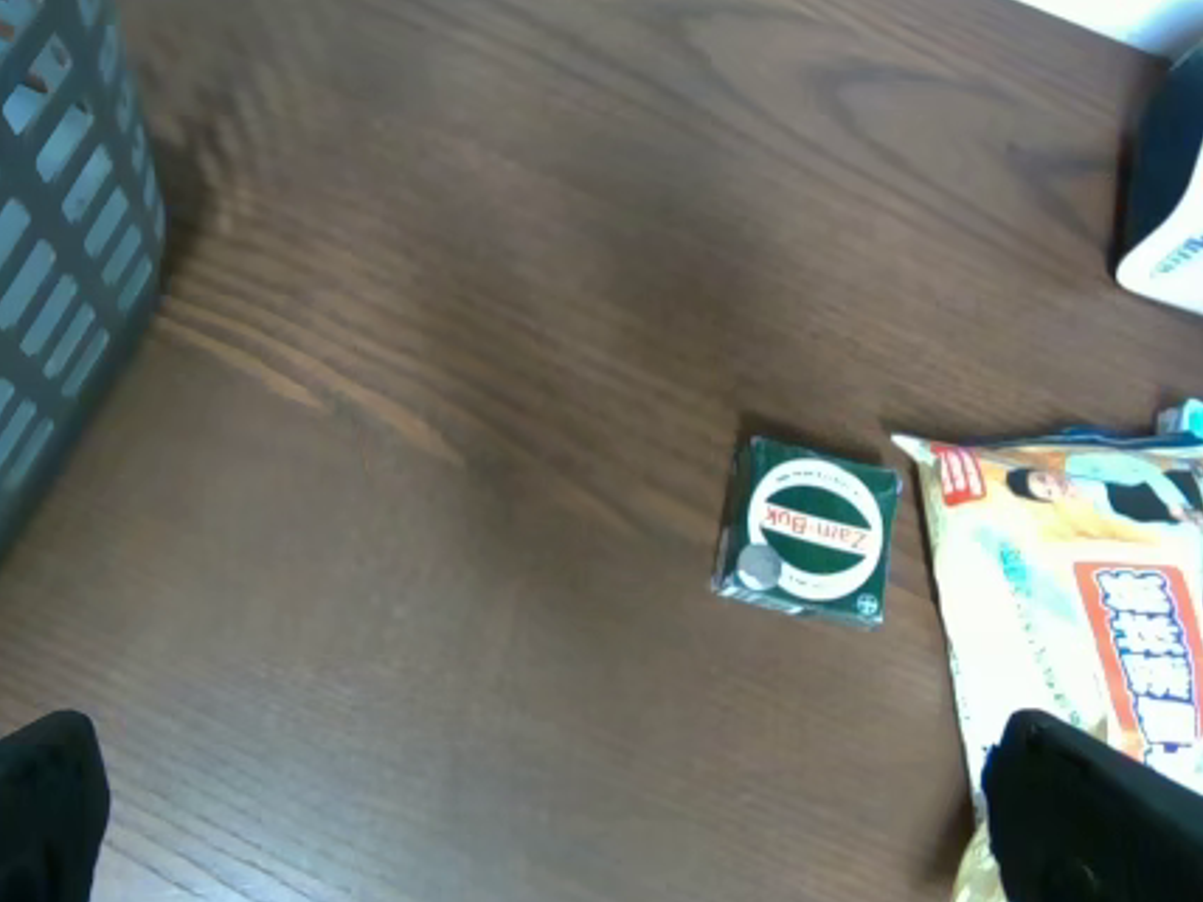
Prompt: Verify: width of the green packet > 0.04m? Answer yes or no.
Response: yes

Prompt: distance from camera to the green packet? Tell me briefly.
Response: That's 0.358m.

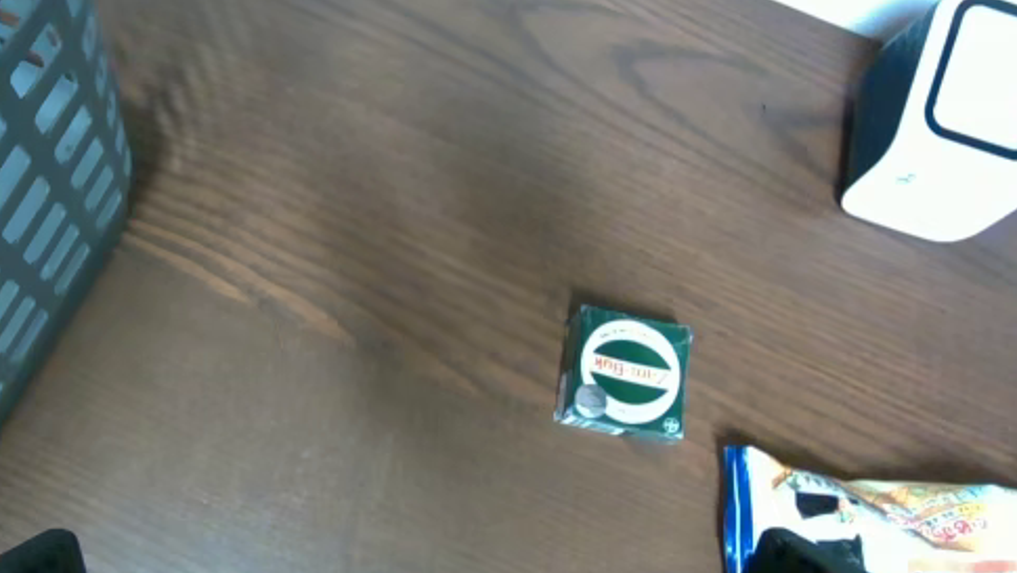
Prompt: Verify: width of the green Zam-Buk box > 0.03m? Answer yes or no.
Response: yes

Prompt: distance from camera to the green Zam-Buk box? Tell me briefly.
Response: That's 0.366m.

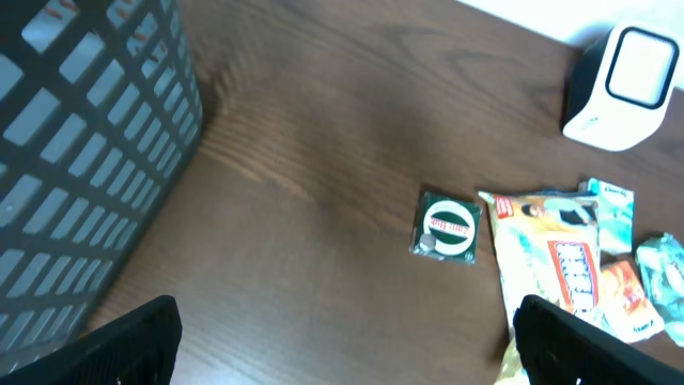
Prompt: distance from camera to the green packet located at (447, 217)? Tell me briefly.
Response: That's 0.359m.

